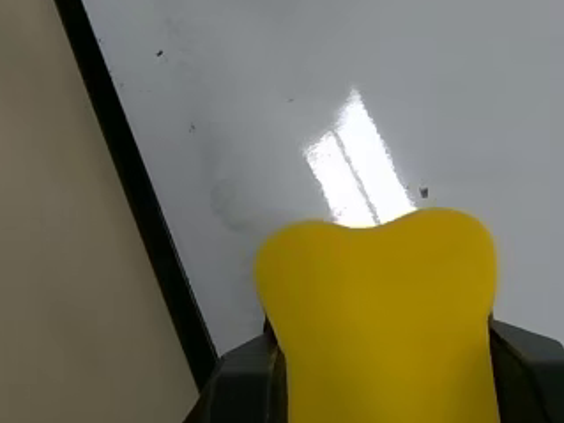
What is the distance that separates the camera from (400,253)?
94 millimetres

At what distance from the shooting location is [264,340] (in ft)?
0.31

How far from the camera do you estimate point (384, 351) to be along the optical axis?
85 mm

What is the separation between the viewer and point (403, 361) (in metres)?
0.08

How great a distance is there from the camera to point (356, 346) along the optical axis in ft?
0.28

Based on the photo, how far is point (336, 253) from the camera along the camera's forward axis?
0.10 m

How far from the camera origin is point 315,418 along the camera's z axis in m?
0.08

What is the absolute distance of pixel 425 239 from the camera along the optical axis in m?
0.10
